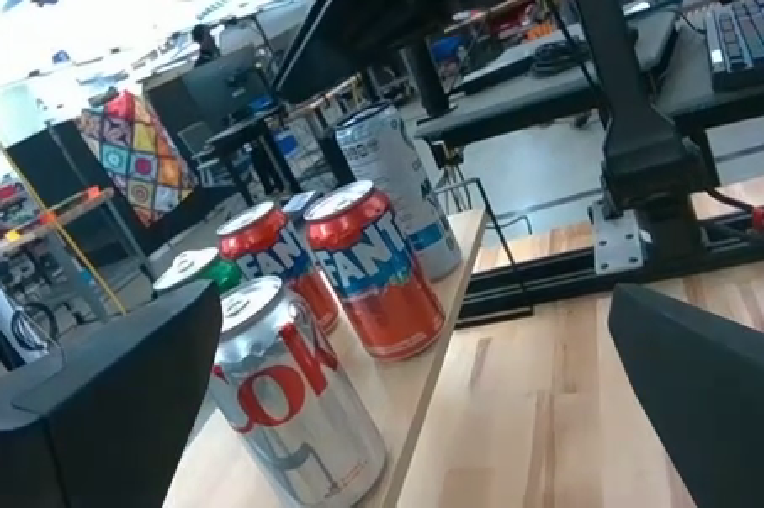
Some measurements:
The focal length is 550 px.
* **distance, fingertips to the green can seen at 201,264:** 30.7 centimetres.
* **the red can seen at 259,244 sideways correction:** Left: 10.0 centimetres.
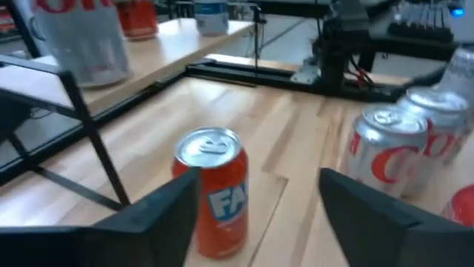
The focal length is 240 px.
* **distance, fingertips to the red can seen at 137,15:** 37.4 centimetres.
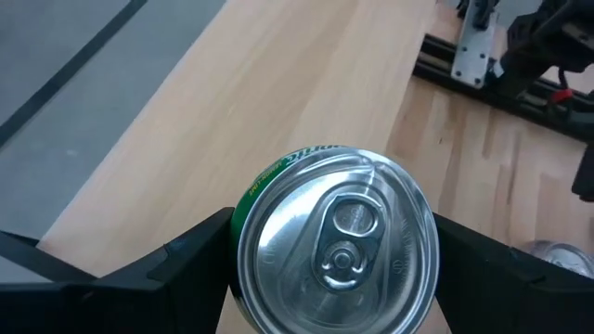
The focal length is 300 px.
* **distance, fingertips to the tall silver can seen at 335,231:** 3.2 centimetres.
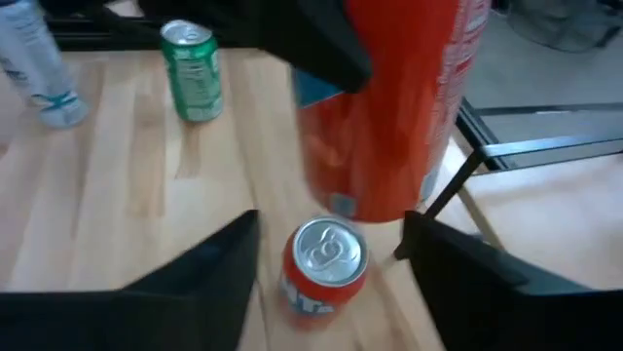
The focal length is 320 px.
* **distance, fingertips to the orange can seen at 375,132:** 3.4 centimetres.
